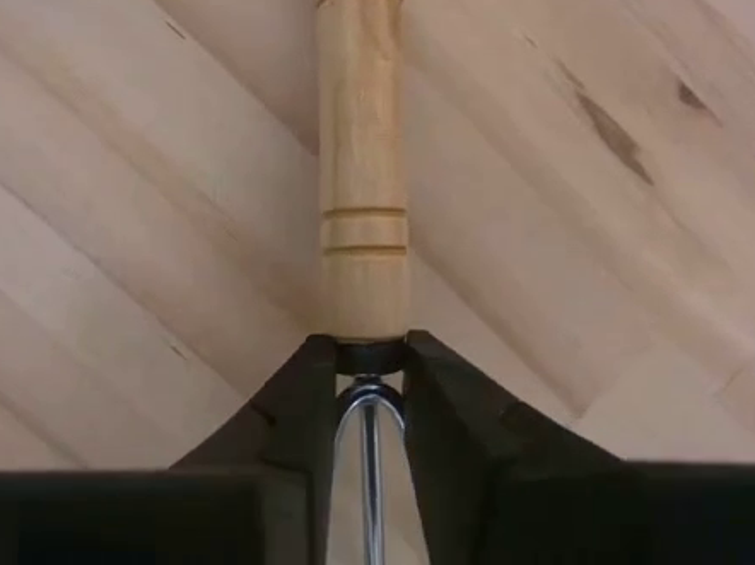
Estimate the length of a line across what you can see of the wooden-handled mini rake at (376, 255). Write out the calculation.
Real size ≈ 1.6 cm
Edges: (322, 257), (406, 255)
Size in the image = sqrt((406 - 322)^2 + (257 - 255)^2) = 84 px
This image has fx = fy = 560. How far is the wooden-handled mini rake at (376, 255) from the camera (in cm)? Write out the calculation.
Distance from the camera = focal length * real size / size in the image = 560 * 1.6 / 84 = 10.7 cm
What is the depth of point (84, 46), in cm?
12.0
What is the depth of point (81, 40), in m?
0.120
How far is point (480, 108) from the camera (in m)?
0.127
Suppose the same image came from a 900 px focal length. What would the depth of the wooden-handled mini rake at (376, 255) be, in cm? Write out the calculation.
Distance from the camera = focal length * real size / size in the image = 900 * 1.6 / 84 = 17.1 cm
